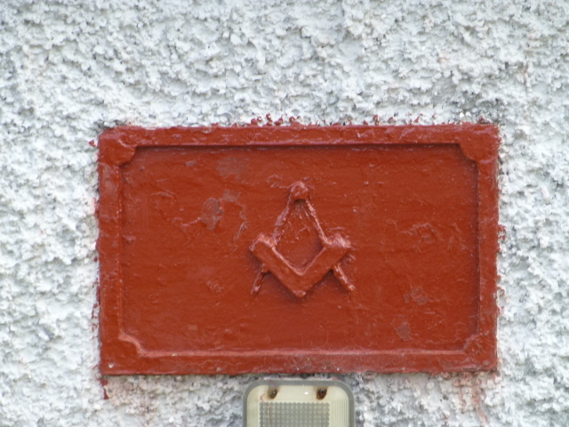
In real life, the raised plaque border is about 0.54 m long.
The true width of the masonic square and compass emblem is 0.15 m.
The depth of the masonic square and compass emblem is 1.24 m.
